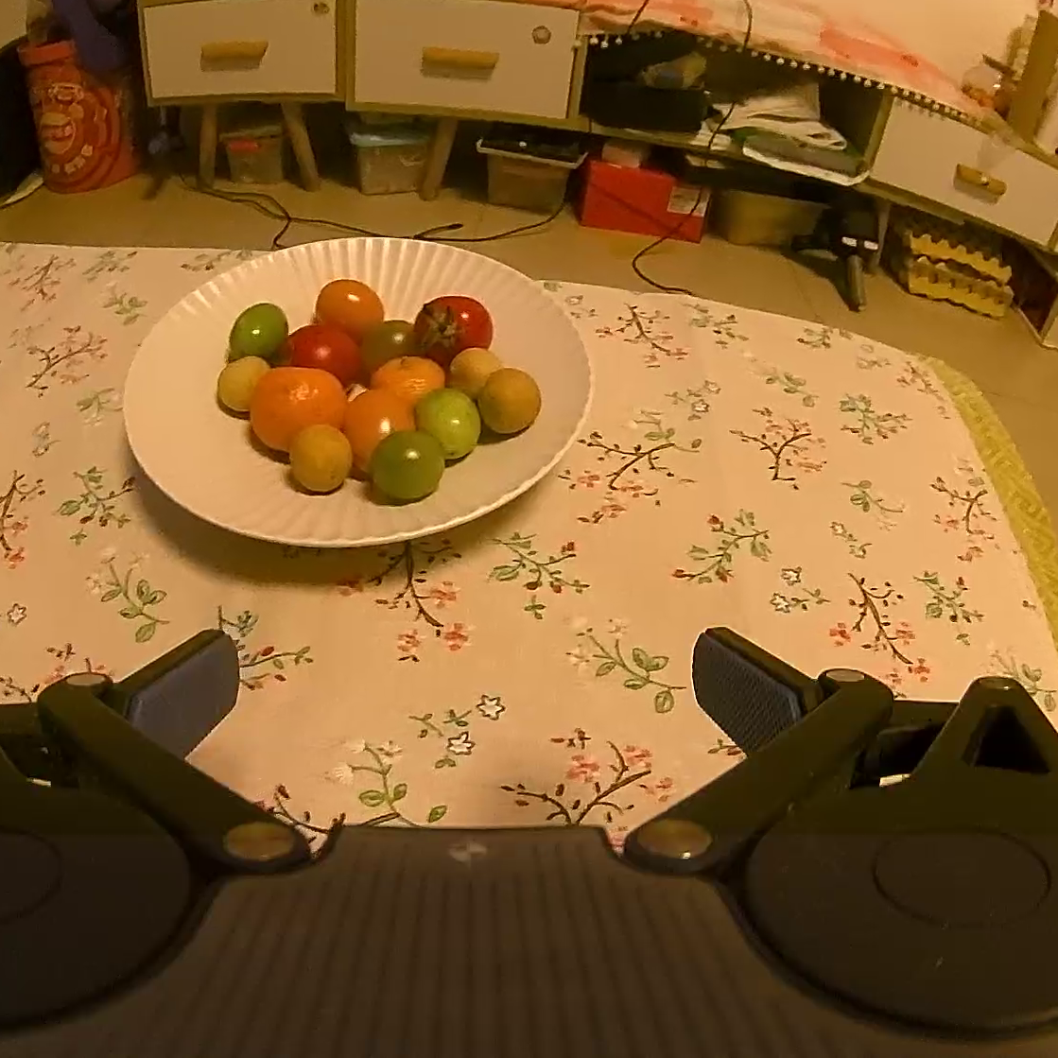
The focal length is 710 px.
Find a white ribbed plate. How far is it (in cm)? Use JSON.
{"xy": [169, 435], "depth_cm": 28.6}
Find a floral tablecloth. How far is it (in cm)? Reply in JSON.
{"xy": [755, 492], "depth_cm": 31.8}
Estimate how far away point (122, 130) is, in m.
1.225
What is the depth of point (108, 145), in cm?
122.5
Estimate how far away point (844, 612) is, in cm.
26.8
